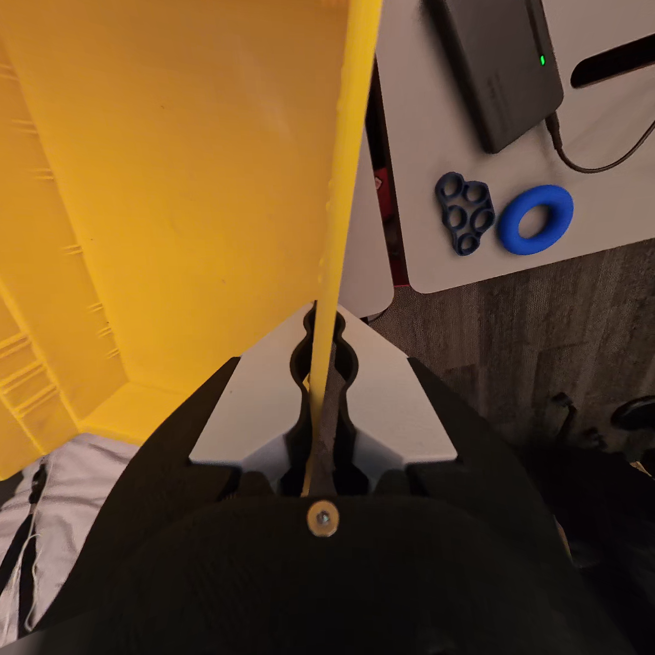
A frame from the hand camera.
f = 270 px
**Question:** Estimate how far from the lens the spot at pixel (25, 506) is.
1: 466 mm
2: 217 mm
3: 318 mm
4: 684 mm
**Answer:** 1

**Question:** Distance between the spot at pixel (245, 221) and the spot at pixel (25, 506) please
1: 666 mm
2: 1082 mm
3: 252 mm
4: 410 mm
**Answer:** 1

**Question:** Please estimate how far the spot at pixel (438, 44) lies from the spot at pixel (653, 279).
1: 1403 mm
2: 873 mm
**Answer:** 1

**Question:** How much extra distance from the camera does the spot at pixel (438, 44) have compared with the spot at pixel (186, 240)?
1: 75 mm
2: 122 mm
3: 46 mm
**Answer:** 3

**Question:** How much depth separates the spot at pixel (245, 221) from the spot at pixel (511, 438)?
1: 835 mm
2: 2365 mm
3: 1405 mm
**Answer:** 3

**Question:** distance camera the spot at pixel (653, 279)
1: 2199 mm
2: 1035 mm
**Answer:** 2

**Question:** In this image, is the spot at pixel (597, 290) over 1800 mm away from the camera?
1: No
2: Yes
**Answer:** 1

